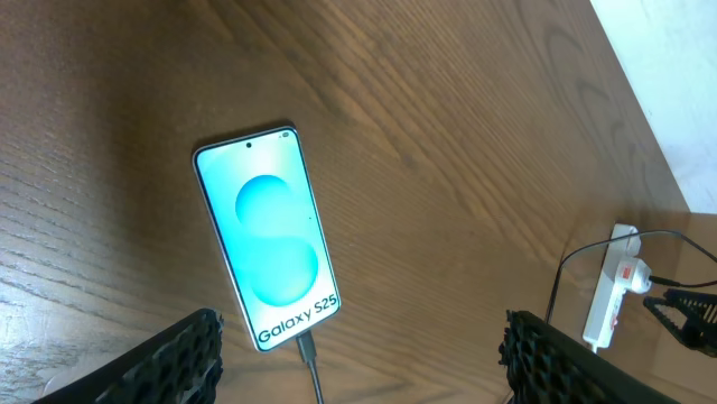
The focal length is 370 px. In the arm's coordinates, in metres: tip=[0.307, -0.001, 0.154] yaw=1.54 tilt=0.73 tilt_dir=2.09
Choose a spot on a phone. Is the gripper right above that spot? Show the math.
Phone: pixel (250, 168)
Going straight down, the gripper lands at: (199, 236)
Offset right in the image ~ 0.030 m
Offset up in the image ~ 0.041 m
Image right, in the arm's axes = (cos(yaw), sin(yaw)) = (cos(1.54), sin(1.54)) = (0.031, 1.000)
Image up, in the arm's axes = (-sin(yaw), cos(yaw)) = (-1.000, 0.031)
Move = offset right * image right + offset up * image up = 0.030 * (0.031, 1.000) + 0.041 * (-1.000, 0.031) = (-0.040, 0.031) m
Goal = tip + move = (0.307, -0.001) + (-0.040, 0.031) = (0.267, 0.030) m
Length of the move = sqrt((-0.040)**2 + 0.031**2) = 0.051 m
Lined up (within 0.02 m)? 0.051 >= 0.02, so no
